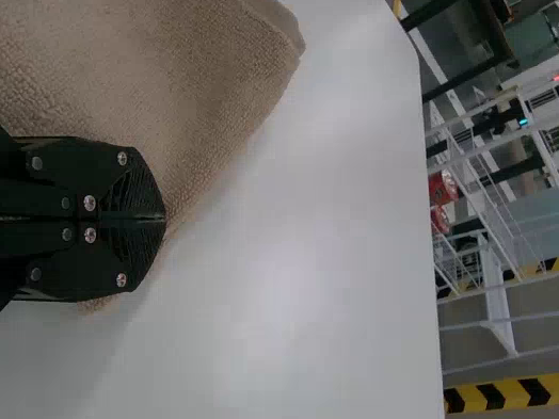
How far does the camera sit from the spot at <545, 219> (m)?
2.14 m

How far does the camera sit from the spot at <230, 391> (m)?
0.22 m

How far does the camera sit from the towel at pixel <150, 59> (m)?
0.23 m

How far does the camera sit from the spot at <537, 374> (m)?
1.78 m

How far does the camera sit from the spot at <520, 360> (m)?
1.84 m

